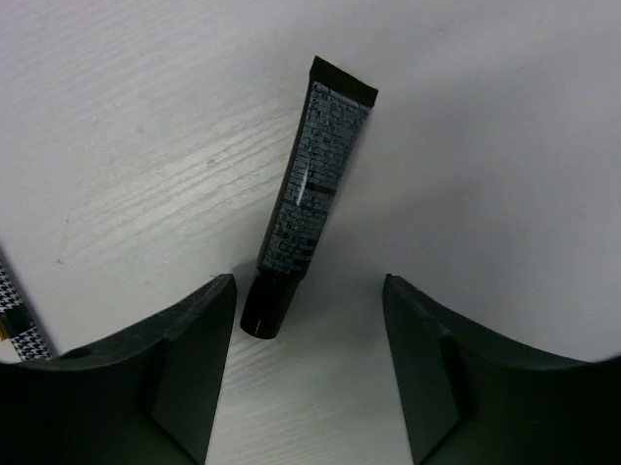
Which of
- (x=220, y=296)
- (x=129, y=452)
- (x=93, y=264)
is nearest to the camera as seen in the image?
(x=129, y=452)

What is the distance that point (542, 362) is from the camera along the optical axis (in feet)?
0.214

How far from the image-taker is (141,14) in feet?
0.440

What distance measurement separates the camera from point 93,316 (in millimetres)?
156

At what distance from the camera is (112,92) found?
0.139 m

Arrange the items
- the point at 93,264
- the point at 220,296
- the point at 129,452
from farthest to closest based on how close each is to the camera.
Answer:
the point at 93,264 → the point at 220,296 → the point at 129,452

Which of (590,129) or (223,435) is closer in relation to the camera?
(590,129)

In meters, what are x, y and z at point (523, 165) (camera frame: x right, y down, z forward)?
(0.076, -0.024, 0.138)

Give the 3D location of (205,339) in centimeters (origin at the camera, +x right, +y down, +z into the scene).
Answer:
(-3.0, 3.1, 11.1)

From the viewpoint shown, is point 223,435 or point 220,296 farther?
point 223,435

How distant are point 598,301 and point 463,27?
113mm

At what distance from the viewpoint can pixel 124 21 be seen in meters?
0.135

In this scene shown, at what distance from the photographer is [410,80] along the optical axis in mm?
135

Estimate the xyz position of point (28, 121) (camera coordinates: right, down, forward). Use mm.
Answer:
(-106, -42, 142)

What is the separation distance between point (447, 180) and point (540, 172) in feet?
0.110

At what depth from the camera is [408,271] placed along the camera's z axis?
14.7cm

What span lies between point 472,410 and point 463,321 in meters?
0.029

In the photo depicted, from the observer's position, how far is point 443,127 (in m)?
0.137

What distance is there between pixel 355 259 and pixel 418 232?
2.5cm

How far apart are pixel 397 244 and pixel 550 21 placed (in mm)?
92

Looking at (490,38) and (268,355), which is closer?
(490,38)

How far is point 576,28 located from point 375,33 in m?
0.067

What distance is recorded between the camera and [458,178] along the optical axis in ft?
0.459
